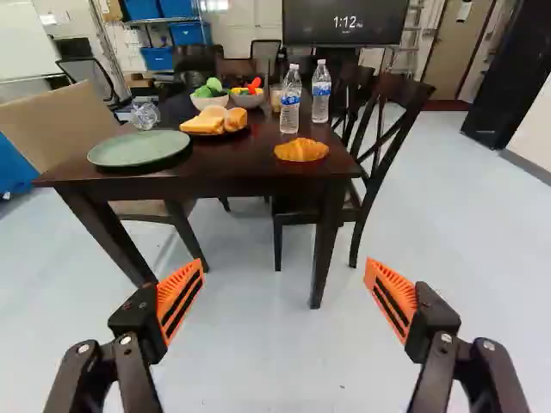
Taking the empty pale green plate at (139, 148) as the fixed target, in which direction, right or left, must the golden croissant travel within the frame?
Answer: Left.
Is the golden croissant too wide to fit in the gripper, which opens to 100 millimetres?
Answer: No.
